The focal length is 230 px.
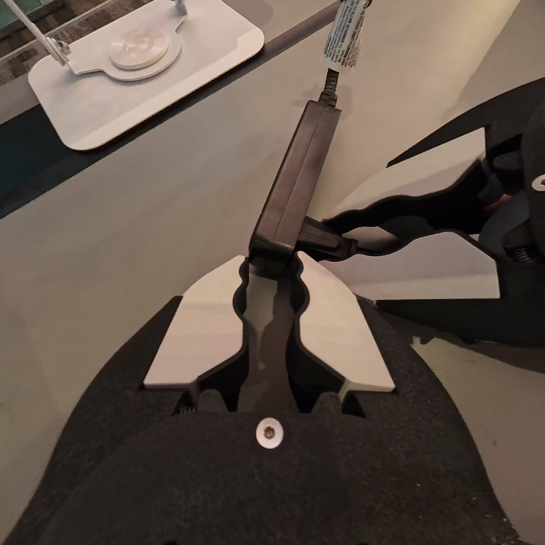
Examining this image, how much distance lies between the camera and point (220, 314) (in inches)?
3.34

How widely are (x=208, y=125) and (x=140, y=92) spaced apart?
0.277ft

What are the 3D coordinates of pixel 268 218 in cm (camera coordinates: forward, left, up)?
(12.5, 0.2, 3.0)

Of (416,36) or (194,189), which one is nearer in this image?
(194,189)

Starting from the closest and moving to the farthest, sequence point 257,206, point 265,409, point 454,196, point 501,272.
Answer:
1. point 501,272
2. point 454,196
3. point 265,409
4. point 257,206

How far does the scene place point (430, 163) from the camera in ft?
0.339

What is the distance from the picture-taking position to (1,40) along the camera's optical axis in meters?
1.666

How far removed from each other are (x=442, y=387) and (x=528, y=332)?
0.109ft

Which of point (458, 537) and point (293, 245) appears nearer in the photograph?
point (458, 537)

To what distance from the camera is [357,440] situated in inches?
1.91

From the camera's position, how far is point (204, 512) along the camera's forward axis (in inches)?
1.54

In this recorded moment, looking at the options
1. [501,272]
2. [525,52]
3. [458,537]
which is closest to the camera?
[458,537]

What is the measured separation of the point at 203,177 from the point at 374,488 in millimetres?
207

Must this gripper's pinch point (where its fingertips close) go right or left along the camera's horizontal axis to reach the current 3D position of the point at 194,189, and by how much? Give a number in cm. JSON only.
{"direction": "left", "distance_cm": 6.4}

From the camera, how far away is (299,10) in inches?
9.81

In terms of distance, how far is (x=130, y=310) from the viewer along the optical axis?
0.528 feet

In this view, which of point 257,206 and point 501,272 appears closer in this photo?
point 501,272

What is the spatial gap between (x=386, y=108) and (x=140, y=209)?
22.6 centimetres

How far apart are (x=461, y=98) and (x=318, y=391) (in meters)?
0.265

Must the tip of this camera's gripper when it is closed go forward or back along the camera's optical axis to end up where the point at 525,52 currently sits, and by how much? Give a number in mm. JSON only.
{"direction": "forward", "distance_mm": 58}

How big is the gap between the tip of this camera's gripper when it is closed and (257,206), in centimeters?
5.7

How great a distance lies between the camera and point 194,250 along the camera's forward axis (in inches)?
6.75

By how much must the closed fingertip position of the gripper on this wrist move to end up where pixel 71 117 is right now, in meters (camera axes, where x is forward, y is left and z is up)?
(0.079, 0.194, 0.143)

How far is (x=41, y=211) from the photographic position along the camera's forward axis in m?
0.195

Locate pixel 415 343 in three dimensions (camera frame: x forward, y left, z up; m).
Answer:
(0.139, -0.087, -0.043)

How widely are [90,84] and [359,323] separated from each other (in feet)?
1.120

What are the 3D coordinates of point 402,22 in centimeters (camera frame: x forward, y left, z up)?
(22.8, -12.9, 25.0)
